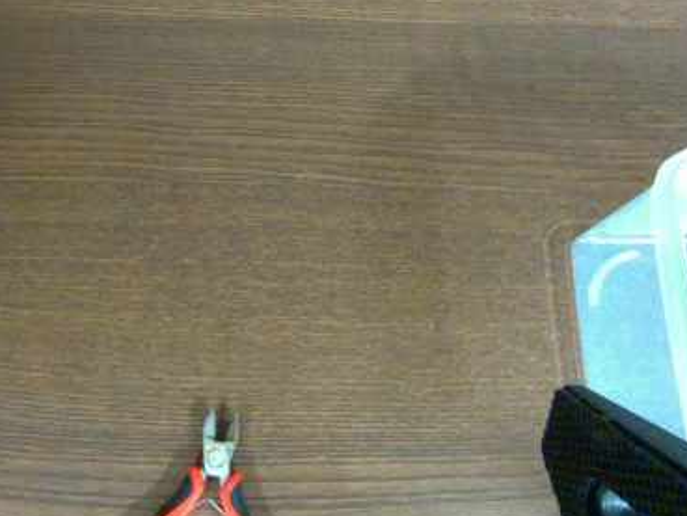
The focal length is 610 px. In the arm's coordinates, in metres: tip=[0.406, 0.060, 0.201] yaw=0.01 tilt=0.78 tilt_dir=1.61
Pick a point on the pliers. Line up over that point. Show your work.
Pliers: at (215, 466)
Going straight down, the gripper lands at: (272, 416)
Offset right in the picture ≈ -0.026 m
Offset up in the picture ≈ -0.022 m
Picture right, in the arm's axes = (cos(yaw), sin(yaw)) = (cos(0.01), sin(0.01)) = (1.000, 0.010)
Picture up, in the arm's axes = (-sin(yaw), cos(yaw)) = (-0.010, 1.000)
Move = offset right * picture right + offset up * picture up = -0.026 * (1.000, 0.010) + (-0.022) * (-0.010, 1.000) = (-0.026, -0.022) m
Goal = tip + move = (0.406, 0.060) + (-0.026, -0.022) = (0.380, 0.038) m
Distance to move = sqrt((-0.026)^2 + (-0.022)^2) = 0.034 m
Already lined up (within 0.02 m)? 0.034 >= 0.02, so no
